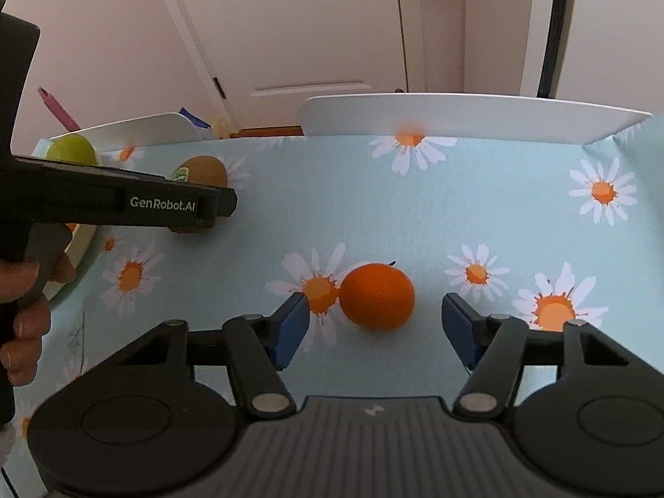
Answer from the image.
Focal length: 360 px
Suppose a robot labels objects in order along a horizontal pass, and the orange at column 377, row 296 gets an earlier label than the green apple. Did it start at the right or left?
Right.
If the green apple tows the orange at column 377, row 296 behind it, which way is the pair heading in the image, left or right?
Left.
